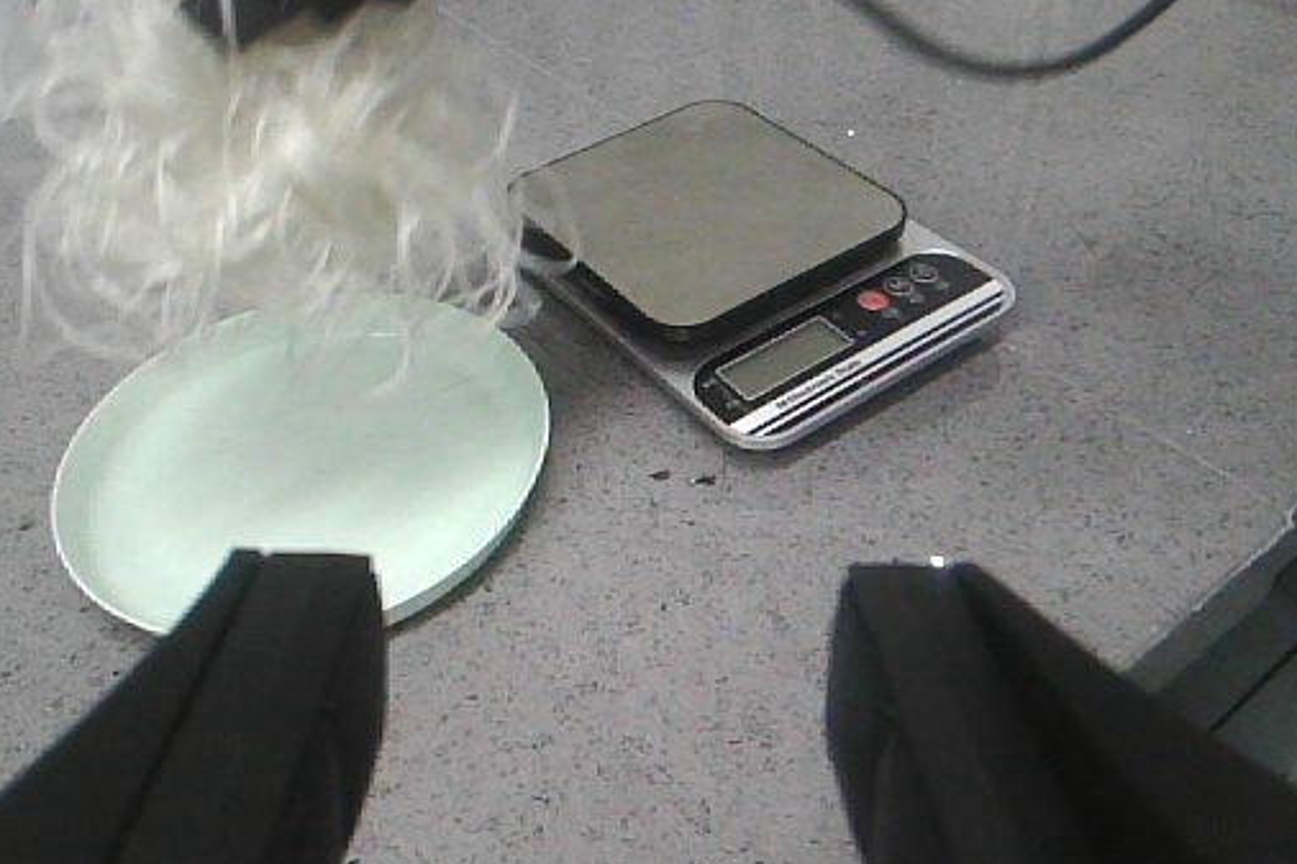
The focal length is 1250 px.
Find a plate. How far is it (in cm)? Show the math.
Position in the image: (308, 457)
Edges: (55, 474), (547, 452)
Apparent size = √((547 − 55)² + (474 − 452)²) = 492 px
True size ≈ 18.3 cm
Depth = focal length × true size ÷ apparent size = 1250 × 18.3 ÷ 492 = 46.5 cm
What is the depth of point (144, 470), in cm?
48.6
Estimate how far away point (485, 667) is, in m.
0.41
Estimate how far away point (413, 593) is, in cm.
41.4
